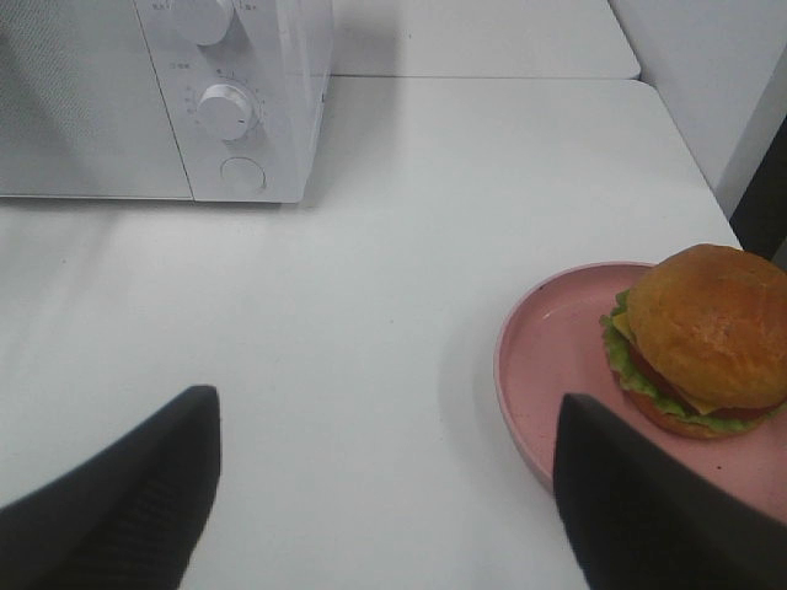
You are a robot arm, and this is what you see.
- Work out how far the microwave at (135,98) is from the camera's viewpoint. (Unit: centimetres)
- 43.2 cm
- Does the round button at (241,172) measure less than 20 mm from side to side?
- nope
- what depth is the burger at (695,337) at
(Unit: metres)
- 0.331 m
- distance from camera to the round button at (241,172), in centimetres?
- 48.2 cm
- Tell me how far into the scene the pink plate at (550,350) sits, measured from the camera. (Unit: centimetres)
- 41.5 cm
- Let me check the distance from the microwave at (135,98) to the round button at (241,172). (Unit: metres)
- 0.089 m
